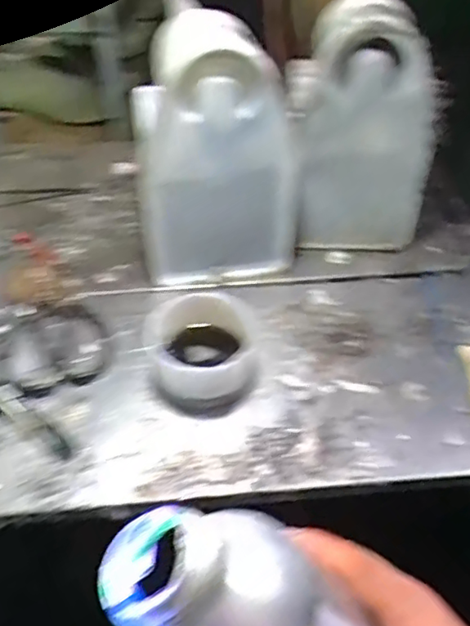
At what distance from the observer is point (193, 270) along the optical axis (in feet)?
2.110

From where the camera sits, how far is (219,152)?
566 mm

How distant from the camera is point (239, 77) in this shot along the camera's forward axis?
1.671 feet

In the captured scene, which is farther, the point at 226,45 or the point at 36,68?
the point at 36,68

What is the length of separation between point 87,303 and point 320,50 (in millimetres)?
338

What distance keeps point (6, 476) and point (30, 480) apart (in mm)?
21

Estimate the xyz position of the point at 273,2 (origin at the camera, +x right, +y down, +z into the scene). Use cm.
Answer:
(7.1, -57.6, 110.1)

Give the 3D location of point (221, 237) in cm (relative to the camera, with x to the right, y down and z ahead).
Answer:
(-1.4, -7.9, 62.3)

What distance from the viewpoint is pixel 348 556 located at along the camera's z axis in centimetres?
33.4

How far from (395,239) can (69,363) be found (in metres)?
0.374

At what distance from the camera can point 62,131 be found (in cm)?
99.9

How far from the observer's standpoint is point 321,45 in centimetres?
56.4

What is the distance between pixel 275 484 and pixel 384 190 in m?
0.333

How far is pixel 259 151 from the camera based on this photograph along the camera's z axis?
0.565 m

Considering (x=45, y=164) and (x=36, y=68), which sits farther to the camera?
(x=36, y=68)

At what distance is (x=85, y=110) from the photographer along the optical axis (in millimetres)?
971

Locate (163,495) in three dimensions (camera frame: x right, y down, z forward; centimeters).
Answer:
(-5.9, 15.0, 49.5)

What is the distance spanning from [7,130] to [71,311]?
54.8 cm

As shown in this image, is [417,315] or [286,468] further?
[417,315]

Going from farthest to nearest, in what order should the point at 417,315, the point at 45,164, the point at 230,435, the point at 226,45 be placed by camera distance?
the point at 45,164
the point at 417,315
the point at 230,435
the point at 226,45

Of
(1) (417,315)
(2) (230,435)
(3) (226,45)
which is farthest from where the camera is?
(1) (417,315)

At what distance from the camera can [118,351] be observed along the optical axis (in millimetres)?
581

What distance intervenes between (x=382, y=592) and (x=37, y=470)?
30.7 cm
